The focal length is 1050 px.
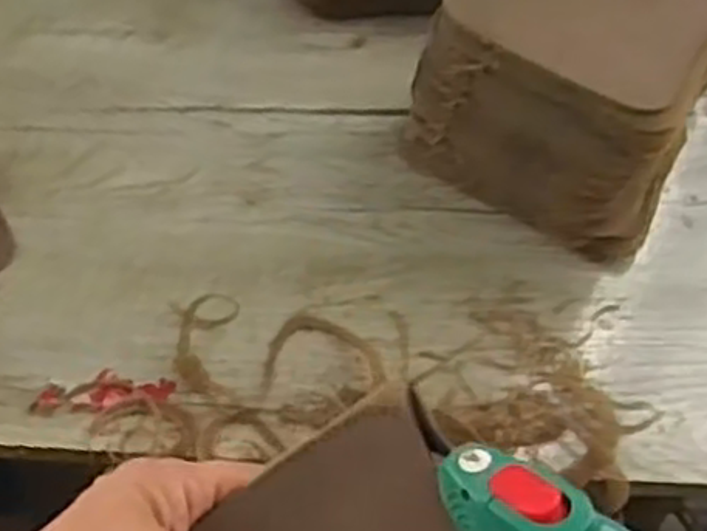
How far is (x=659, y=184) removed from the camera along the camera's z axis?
0.578 metres

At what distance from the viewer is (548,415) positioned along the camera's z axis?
498 millimetres

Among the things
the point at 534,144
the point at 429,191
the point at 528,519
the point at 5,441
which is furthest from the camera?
the point at 429,191

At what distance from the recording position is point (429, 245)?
0.560m

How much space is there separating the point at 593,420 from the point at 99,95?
1.065 ft

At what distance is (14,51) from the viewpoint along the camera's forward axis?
24.20 inches

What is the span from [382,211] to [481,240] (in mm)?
54

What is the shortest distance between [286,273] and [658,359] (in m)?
0.188

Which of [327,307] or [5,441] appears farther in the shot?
[327,307]

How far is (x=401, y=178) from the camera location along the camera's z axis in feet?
1.918

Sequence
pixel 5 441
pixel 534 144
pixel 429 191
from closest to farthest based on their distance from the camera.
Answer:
pixel 5 441 → pixel 534 144 → pixel 429 191

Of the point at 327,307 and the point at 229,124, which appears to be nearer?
the point at 327,307

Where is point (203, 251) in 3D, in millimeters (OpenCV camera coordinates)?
(-78, -7, 541)

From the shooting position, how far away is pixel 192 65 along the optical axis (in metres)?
0.623

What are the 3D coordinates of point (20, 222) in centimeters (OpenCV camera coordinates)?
(-17.4, -2.3, 54.0)

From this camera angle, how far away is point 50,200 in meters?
0.551

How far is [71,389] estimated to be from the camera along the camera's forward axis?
0.489 meters

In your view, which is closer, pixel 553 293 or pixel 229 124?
pixel 553 293

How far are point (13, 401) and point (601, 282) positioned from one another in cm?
29.9

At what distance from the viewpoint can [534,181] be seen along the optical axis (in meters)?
0.549

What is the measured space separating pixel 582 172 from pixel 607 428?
0.396ft

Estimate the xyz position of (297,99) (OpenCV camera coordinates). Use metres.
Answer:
(-0.033, -0.094, 0.615)

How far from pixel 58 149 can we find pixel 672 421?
349mm
